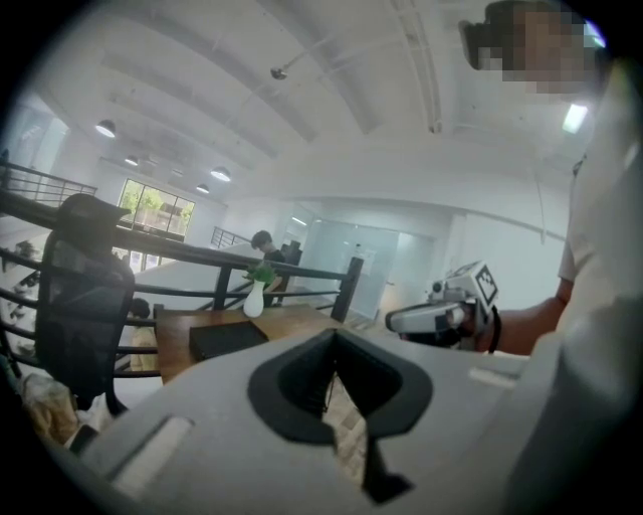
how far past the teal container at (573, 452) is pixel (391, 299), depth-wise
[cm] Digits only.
Not in this picture.

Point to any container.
(226, 339)

